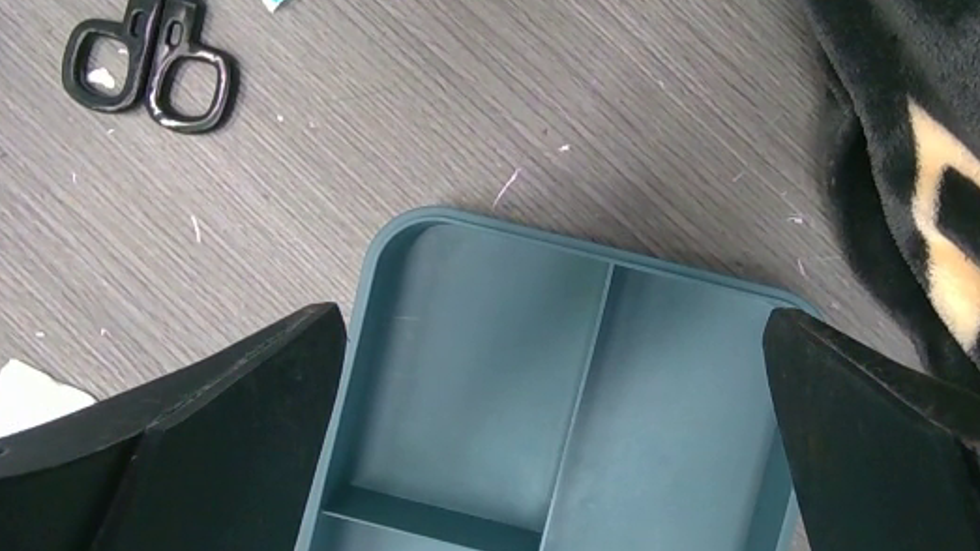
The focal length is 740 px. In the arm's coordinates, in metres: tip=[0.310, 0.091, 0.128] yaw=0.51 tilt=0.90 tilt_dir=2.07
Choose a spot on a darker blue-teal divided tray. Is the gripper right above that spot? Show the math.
Darker blue-teal divided tray: at (553, 497)
Where the gripper would land: (549, 293)
Error right in the picture ≈ 0.002 m
Error up in the picture ≈ -0.072 m
Picture right, in the arm's axes = (cos(yaw), sin(yaw)) = (cos(0.51), sin(0.51)) = (0.873, 0.488)
Picture up, in the arm's axes = (-sin(yaw), cos(yaw)) = (-0.488, 0.873)
Move = error right · picture right + error up · picture up = 0.002 · (0.873, 0.488) + (-0.072) · (-0.488, 0.873) = (0.037, -0.062) m
Target = tip + move = (0.310, 0.091) + (0.037, -0.062) = (0.347, 0.029) m
Distance to move = √(0.037² + (-0.062)²) = 0.072 m
Lined up (within 0.02 m)? 0.072 ≥ 0.02, so no
